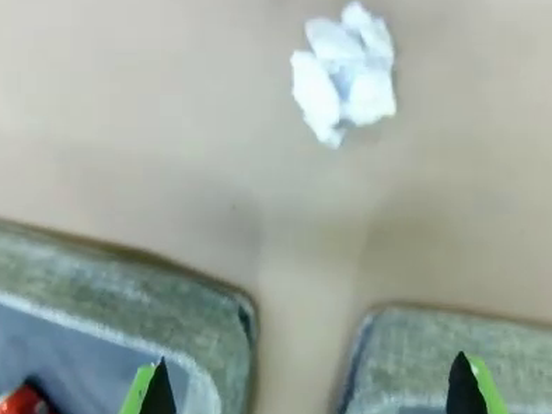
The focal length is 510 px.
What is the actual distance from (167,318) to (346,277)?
10.3 centimetres

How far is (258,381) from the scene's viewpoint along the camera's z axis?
31.2 cm

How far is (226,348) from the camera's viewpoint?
257 millimetres

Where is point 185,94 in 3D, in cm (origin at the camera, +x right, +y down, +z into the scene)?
(-5.1, -6.4, 28.0)

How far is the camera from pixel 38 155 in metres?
0.305

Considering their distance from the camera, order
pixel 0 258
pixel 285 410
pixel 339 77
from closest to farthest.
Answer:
pixel 339 77 < pixel 0 258 < pixel 285 410

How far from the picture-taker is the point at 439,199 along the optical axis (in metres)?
0.269

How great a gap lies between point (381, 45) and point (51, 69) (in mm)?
198

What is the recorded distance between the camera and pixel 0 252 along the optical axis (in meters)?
0.286

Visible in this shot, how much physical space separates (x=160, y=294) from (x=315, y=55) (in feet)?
0.504

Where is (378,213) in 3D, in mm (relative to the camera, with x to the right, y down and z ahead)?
(56, 3, 276)

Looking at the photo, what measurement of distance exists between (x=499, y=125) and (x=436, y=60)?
1.90 inches

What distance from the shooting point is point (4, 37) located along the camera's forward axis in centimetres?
29.1

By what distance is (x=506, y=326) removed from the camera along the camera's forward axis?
0.891 feet

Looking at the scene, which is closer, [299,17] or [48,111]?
[299,17]

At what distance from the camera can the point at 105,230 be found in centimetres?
30.8

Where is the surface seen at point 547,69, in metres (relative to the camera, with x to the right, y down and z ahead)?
(0.146, -0.076, 0.243)

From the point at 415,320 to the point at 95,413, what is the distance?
23.9 cm

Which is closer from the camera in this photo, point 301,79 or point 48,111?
point 301,79

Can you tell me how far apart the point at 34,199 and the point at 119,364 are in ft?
0.411

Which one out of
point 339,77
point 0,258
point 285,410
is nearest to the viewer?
point 339,77

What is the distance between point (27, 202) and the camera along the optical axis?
314mm

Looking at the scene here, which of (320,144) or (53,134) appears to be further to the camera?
(53,134)
